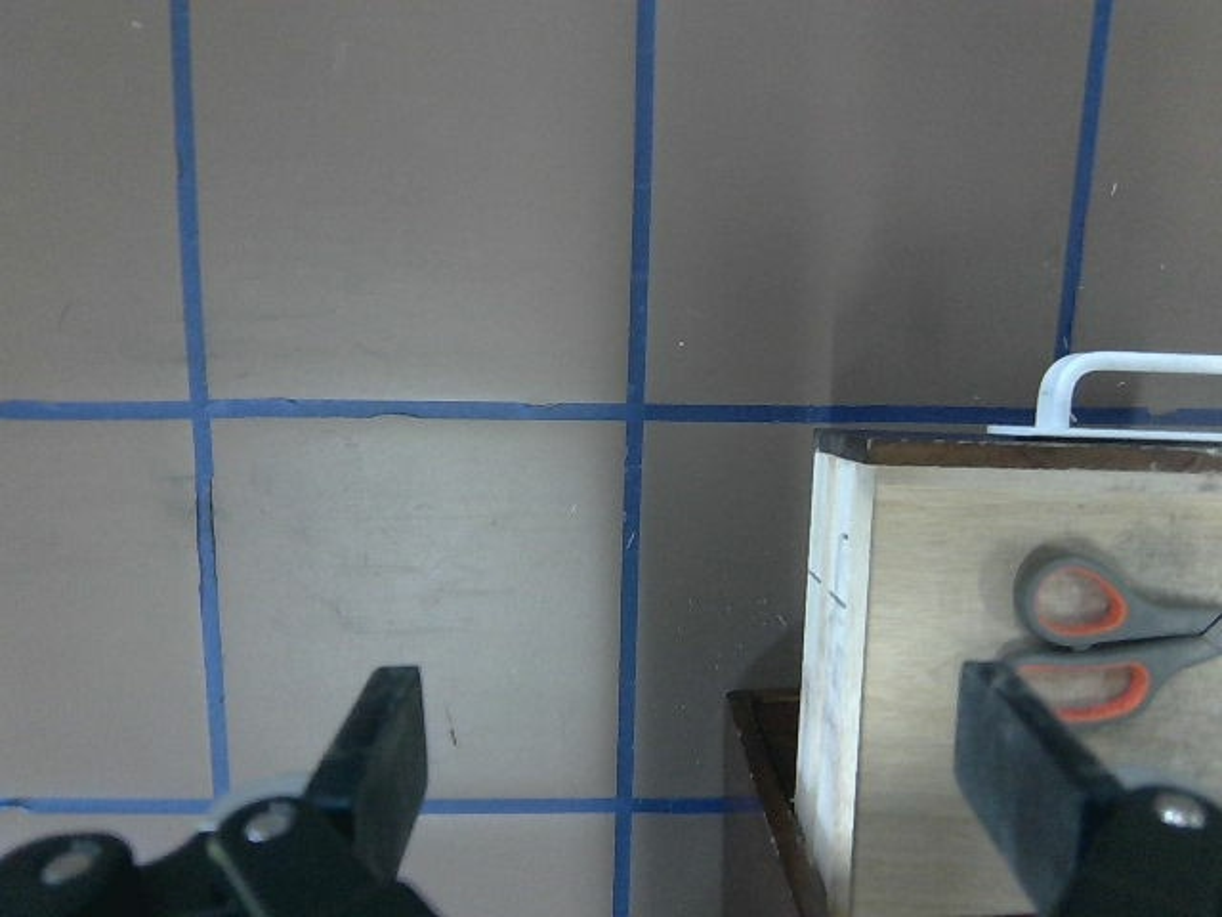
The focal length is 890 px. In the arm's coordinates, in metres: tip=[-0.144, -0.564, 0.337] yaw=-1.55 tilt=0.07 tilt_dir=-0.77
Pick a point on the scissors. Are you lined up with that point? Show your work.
Scissors: at (1121, 640)
Spot straight below the gripper: (629, 432)
Gap right in the picture ≈ 0.214 m
Gap up in the picture ≈ -0.084 m
Picture right, in the arm's axes = (cos(yaw), sin(yaw)) = (cos(-1.55), sin(-1.55)) = (0.021, -1.000)
Picture up, in the arm's axes = (-sin(yaw), cos(yaw)) = (1.000, 0.021)
Move = gap right × picture right + gap up × picture up = 0.214 × (0.021, -1.000) + (-0.084) × (1.000, 0.021) = (-0.080, -0.216) m
Target = tip + move = (-0.144, -0.564) + (-0.080, -0.216) = (-0.224, -0.780) m
Distance to move = √((-0.080)² + (-0.216)²) = 0.230 m
Lined up (within 0.02 m)? 0.230 ≥ 0.02, so no
